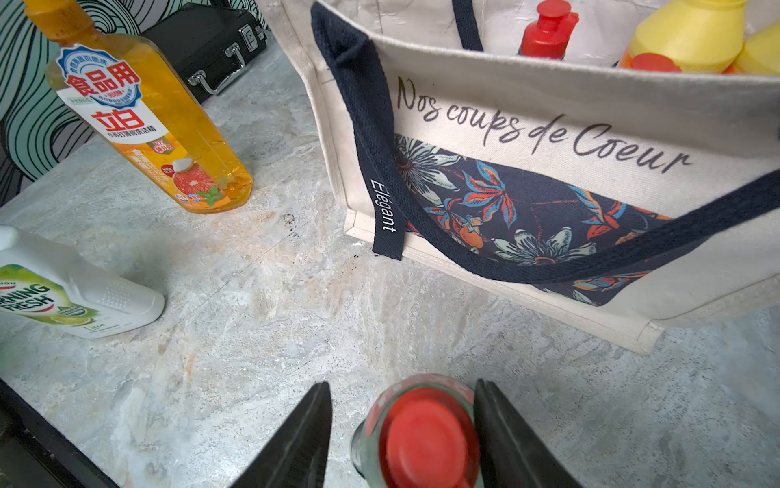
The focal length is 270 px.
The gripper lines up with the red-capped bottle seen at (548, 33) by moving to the right.
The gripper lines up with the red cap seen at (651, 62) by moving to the right.
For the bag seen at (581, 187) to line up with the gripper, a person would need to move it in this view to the left.
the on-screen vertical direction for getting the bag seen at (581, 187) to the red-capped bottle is up
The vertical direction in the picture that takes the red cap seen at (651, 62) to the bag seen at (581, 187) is down.
